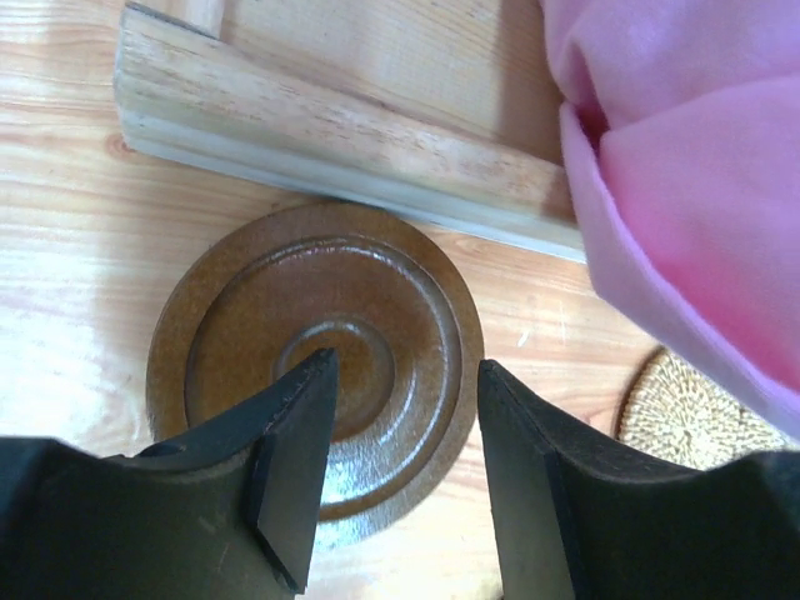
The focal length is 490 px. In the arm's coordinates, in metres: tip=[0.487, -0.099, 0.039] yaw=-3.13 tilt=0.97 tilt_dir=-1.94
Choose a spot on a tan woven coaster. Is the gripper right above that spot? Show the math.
Tan woven coaster: at (679, 418)
Where the gripper would land: (394, 362)
Error right in the image ≈ 0.170 m
Error up in the image ≈ -0.037 m
Image right, in the arm's axes = (cos(yaw), sin(yaw)) = (cos(-3.13), sin(-3.13)) = (-1.000, -0.012)
Image up, in the arm's axes = (-sin(yaw), cos(yaw)) = (0.012, -1.000)
Move = error right · image right + error up · image up = 0.170 · (-1.000, -0.012) + (-0.037) · (0.012, -1.000) = (-0.170, 0.035) m
Goal = tip + move = (0.487, -0.099) + (-0.170, 0.035) = (0.317, -0.064) m
Distance to move = √((-0.170)² + 0.035²) = 0.174 m
Lined up (within 0.02 m)? 0.174 ≥ 0.02, so no
